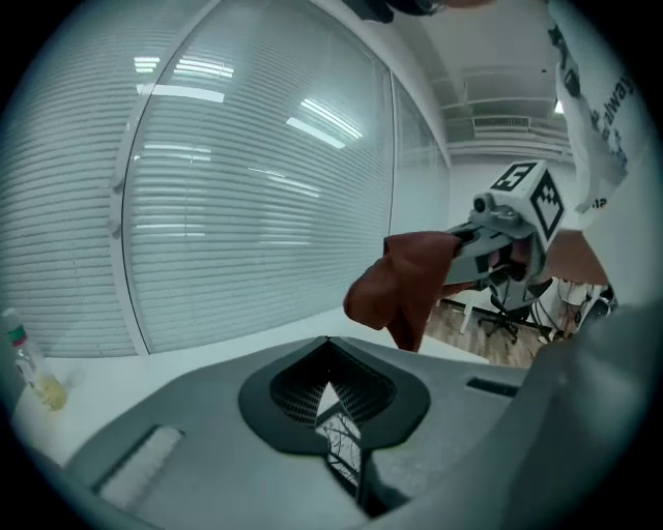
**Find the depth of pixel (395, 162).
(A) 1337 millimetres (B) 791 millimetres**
(B)

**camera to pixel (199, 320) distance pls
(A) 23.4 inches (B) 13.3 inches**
(B)

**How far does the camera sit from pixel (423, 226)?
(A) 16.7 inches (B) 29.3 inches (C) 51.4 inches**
(C)

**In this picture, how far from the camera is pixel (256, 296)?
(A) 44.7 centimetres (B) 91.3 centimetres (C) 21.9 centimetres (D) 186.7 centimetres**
(A)

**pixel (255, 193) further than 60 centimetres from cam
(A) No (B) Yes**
(A)

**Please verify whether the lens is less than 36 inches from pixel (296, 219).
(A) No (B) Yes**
(B)

